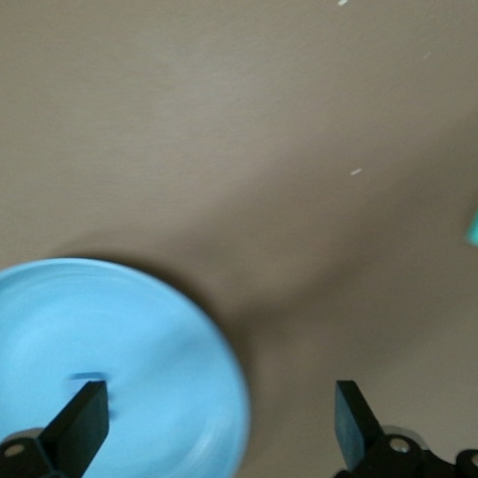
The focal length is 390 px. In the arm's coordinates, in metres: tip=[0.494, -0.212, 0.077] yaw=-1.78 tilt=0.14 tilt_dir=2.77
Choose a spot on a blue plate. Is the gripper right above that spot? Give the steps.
Blue plate: at (43, 328)
Going straight down, the gripper lands at: (233, 311)
Offset right in the image: about -0.120 m
Offset up in the image: about -0.006 m
Image right, in the arm's axes = (cos(yaw), sin(yaw)) = (cos(-1.78), sin(-1.78)) = (-0.208, -0.978)
Image up, in the arm's axes = (-sin(yaw), cos(yaw)) = (0.978, -0.208)
Move = offset right * image right + offset up * image up = -0.120 * (-0.208, -0.978) + (-0.006) * (0.978, -0.208) = (0.019, 0.119) m
New position = tip + move = (0.494, -0.212) + (0.019, 0.119) = (0.513, -0.093) m
Length of the move = sqrt(0.019^2 + 0.119^2) = 0.121 m
Lined up (within 0.02 m)? 0.121 >= 0.02, so no
